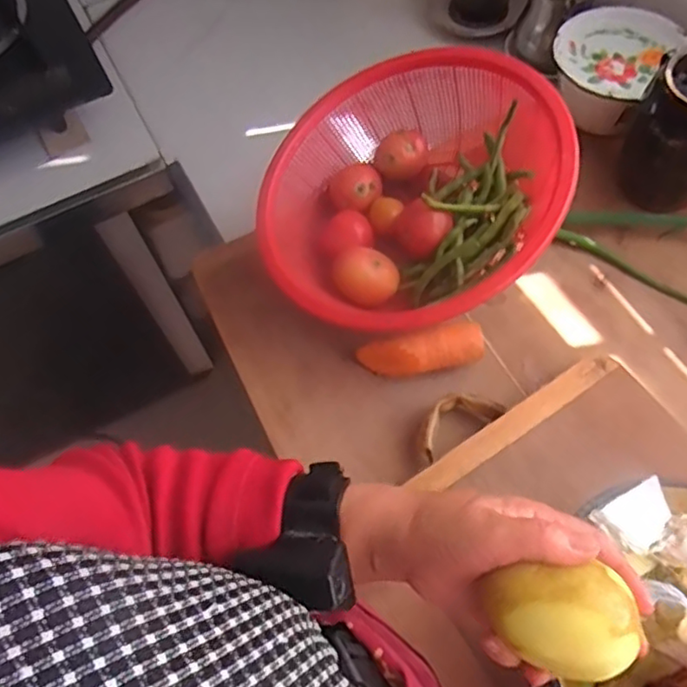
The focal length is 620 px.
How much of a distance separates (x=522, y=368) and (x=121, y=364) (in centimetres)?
97.6

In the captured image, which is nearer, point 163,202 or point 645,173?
point 645,173

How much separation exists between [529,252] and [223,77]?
2.592 ft

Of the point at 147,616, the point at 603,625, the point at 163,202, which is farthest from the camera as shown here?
the point at 163,202

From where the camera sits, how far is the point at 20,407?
1.244 meters

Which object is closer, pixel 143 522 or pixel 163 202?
pixel 143 522

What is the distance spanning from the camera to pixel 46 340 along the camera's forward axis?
3.964 feet

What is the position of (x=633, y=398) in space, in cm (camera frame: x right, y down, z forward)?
(26.3, 4.9, 58.0)

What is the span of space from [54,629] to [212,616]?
0.065 metres

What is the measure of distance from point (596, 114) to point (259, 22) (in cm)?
67.7

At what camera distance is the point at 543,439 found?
0.560m

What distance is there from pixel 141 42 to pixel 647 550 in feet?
3.262

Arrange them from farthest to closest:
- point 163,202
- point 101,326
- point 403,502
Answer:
point 101,326 > point 163,202 > point 403,502

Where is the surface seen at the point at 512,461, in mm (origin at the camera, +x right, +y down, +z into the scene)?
(144, 100, 550)

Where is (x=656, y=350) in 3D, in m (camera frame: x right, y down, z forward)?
(0.309, 0.006, 0.628)

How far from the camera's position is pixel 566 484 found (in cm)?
53.4

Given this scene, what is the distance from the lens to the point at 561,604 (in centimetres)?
30.2

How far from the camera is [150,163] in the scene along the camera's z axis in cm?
85.1

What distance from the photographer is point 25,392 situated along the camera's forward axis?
4.061ft

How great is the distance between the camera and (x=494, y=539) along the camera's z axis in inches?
12.76

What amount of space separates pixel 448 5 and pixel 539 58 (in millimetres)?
179

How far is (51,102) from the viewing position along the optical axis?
0.813m

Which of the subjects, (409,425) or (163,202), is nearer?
(409,425)
